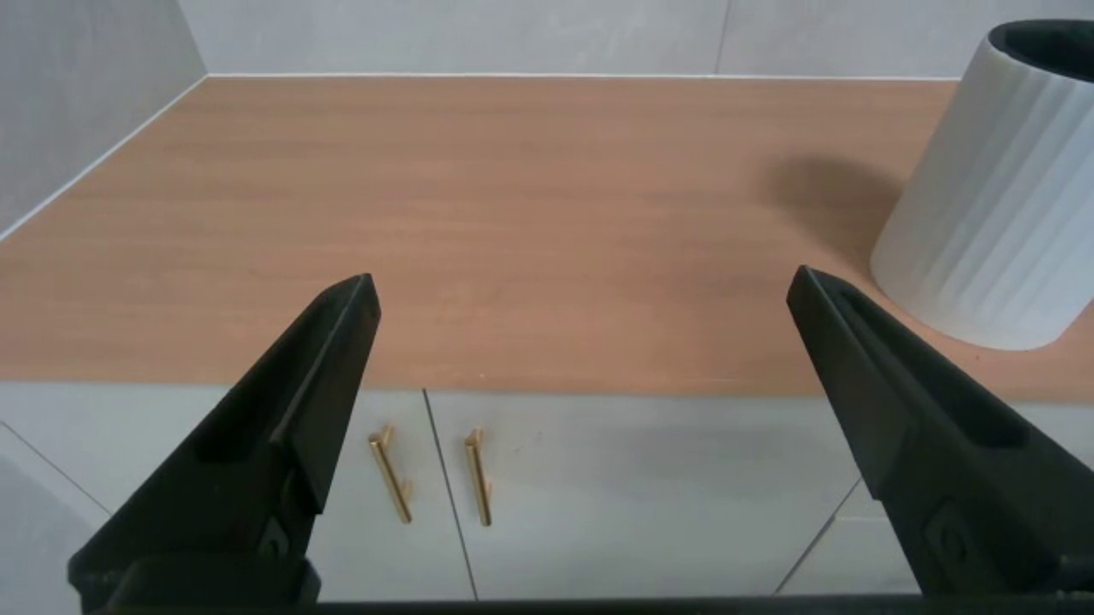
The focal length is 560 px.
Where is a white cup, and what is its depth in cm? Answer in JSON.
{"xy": [1009, 188], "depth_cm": 33.9}
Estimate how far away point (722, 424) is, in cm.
42.2
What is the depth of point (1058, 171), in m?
0.320
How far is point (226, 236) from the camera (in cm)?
50.6
